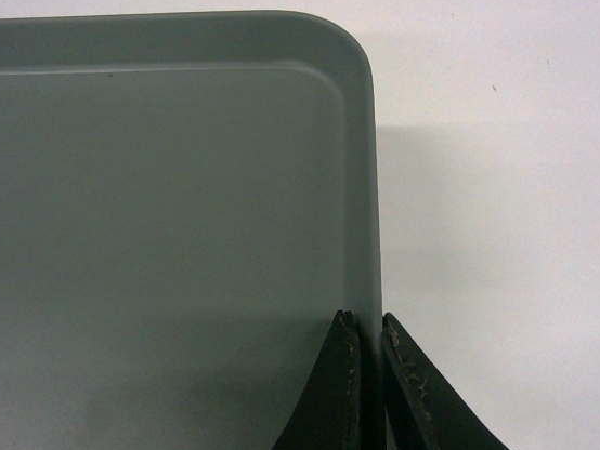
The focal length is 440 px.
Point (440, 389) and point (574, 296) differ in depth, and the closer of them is point (440, 389).
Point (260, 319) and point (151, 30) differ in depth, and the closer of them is point (260, 319).
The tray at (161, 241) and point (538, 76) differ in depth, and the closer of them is the tray at (161, 241).
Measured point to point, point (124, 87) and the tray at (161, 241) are 6.7 cm apart.
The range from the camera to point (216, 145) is 14.0 cm.
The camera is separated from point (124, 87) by 15.6 cm.
